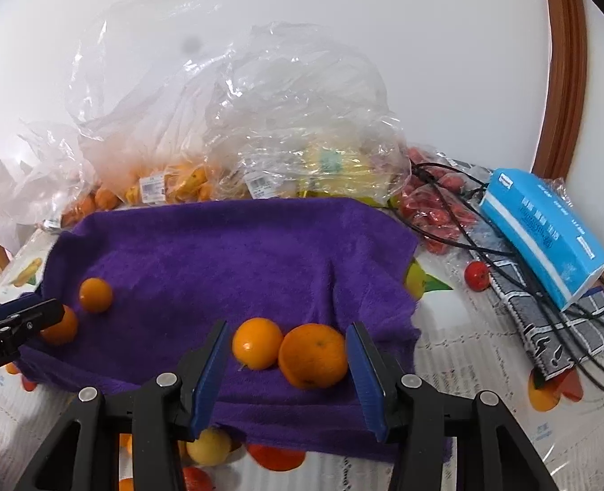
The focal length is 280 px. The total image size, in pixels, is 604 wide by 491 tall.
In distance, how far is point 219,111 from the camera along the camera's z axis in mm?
249

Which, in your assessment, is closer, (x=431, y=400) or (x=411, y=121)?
(x=431, y=400)

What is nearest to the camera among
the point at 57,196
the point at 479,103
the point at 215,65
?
the point at 215,65

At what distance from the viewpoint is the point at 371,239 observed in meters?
0.223

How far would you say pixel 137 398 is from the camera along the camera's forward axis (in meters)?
0.060

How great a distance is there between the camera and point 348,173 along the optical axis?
0.833 feet

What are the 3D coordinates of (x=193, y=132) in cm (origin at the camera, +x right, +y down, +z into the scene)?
(-12.4, -13.3, 28.4)

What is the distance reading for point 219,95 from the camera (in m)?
0.233

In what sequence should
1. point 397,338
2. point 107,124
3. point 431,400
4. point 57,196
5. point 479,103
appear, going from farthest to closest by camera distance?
point 479,103
point 57,196
point 107,124
point 397,338
point 431,400

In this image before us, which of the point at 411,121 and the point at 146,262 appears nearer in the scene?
the point at 146,262

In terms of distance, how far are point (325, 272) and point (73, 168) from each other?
312 millimetres

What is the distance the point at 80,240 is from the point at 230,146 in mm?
209

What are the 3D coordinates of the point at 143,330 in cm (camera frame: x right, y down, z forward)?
(-12.9, 6.8, 19.0)

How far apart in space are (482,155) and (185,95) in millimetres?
459

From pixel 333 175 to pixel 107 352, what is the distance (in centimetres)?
25.9

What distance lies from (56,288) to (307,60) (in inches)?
12.86

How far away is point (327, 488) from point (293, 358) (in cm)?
8.3

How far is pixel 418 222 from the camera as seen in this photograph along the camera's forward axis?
26.3 centimetres

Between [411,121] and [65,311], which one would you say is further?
[411,121]

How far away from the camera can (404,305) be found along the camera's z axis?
0.523 feet

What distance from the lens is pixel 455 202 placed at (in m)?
0.266

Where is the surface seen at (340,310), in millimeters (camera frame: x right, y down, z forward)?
(27, 46, 193)

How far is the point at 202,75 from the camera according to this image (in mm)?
207
